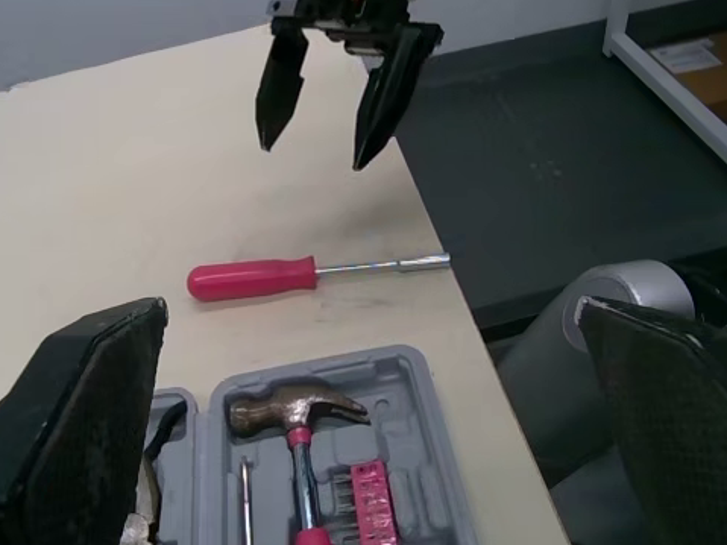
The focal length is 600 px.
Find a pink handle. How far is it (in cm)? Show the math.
Location: (220, 281)
Opposite edges: (187, 285), (314, 272)
Span in pixels = √((314 − 187)² + (285 − 272)²) = 128 px
Actual span ≈ 8.3 cm
Distance = focal length × actual span / span in pixels = 600 × 8.3 / 128 = 38.9 cm
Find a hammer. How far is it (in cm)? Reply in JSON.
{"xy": [292, 409], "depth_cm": 31.2}
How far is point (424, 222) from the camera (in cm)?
41.3
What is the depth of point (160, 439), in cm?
32.2
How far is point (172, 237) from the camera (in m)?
0.444
